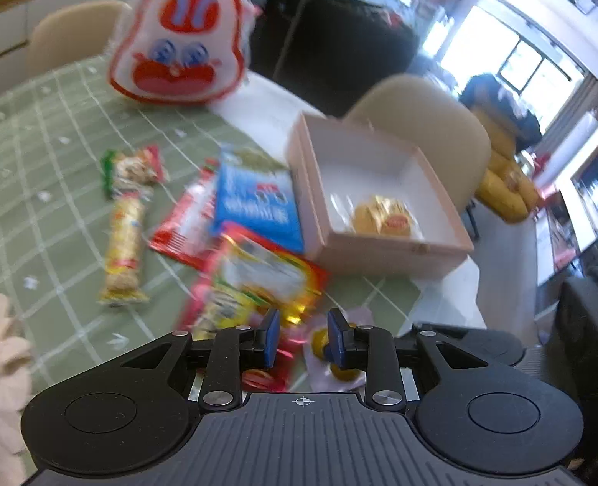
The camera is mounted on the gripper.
From this vantage point, how far off is the pink box at pixel (397, 261)? [centimeters] A rough figure will do. Don't use digits.
twenty-nine centimetres

How far is it from the surface at (372, 220) over to the surface at (319, 15)? [centimeters] A rough figure will do. Don't use digits.
two hundred twenty-two centimetres

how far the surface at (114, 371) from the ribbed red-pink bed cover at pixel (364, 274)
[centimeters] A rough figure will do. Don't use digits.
ribbed red-pink bed cover not visible

What's the camera's distance to the surface at (281, 82)? [centimeters] A rough figure will do. Don't use digits.
two hundred twenty-seven centimetres

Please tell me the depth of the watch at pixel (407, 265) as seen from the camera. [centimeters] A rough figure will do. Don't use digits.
watch not found

